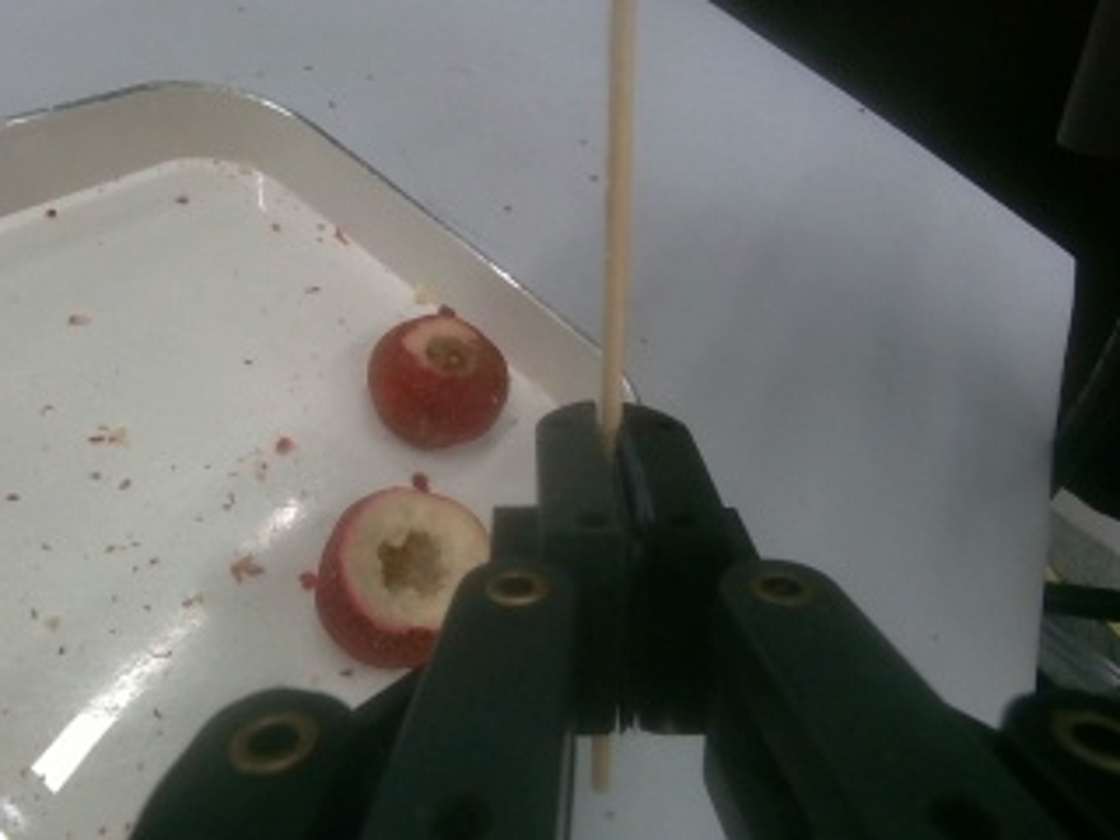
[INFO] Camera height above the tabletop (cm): 14.0
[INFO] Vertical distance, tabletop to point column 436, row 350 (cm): 2.2
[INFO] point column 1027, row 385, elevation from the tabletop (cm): 0.0
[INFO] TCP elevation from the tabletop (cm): 5.5
